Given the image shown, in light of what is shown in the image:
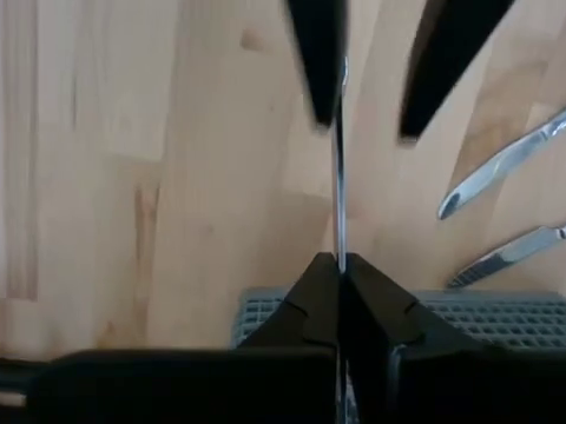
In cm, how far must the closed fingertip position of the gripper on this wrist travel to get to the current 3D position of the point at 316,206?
21.3

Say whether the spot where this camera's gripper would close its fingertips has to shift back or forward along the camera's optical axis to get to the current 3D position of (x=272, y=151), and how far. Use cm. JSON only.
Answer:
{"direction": "forward", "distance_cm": 19.6}

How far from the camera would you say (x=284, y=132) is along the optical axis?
30.1 cm

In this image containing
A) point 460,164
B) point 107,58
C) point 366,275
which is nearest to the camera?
point 366,275

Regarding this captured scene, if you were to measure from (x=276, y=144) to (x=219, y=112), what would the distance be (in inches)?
1.93

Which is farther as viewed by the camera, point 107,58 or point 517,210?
point 517,210

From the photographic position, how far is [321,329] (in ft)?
0.214

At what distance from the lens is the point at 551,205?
32.4 centimetres

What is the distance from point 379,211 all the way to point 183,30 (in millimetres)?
205

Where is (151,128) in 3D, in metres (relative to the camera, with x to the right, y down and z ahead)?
(-0.100, -0.063, 0.298)

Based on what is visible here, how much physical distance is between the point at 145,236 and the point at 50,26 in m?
0.166

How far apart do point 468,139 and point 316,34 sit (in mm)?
274

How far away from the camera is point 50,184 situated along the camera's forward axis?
0.310m

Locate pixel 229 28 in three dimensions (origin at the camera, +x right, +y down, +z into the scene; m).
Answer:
(-0.038, -0.132, 0.277)

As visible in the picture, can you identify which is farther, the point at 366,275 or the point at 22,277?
the point at 22,277

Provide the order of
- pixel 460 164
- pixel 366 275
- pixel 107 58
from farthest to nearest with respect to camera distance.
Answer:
pixel 460 164
pixel 107 58
pixel 366 275

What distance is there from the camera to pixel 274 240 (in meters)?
0.329

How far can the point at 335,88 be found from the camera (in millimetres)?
80

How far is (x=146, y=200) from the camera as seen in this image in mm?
315

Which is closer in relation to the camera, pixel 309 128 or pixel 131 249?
pixel 309 128

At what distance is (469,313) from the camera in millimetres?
309

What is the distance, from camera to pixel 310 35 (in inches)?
2.91

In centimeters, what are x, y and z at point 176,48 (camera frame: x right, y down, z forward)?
(-7.7, -11.8, 28.1)

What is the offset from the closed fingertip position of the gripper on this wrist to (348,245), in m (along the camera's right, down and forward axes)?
(0.041, 0.011, 0.223)

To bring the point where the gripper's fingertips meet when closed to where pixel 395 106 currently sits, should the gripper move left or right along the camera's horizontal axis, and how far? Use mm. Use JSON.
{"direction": "right", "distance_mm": 72}

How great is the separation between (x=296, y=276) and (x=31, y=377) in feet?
0.831

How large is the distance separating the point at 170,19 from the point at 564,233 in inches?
14.57
